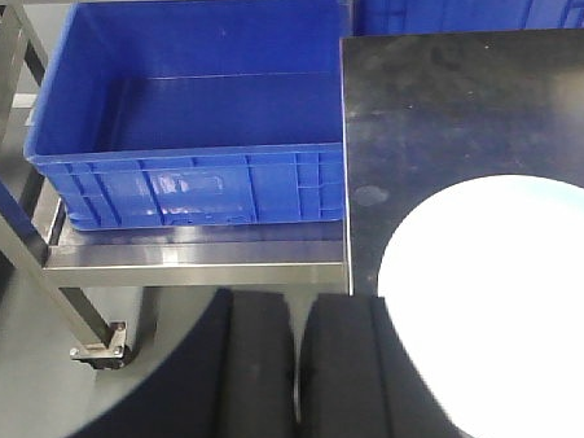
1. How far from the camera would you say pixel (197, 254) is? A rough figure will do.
Pixel (197, 254) sits about 94 cm away.
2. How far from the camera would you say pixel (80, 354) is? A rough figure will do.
Pixel (80, 354) sits about 124 cm away.
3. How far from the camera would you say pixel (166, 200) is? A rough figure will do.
Pixel (166, 200) sits about 92 cm away.
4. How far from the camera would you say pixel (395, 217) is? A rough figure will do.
Pixel (395, 217) sits about 42 cm away.
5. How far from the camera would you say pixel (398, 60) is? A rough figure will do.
Pixel (398, 60) sits about 50 cm away.
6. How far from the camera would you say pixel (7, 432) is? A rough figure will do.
Pixel (7, 432) sits about 126 cm away.
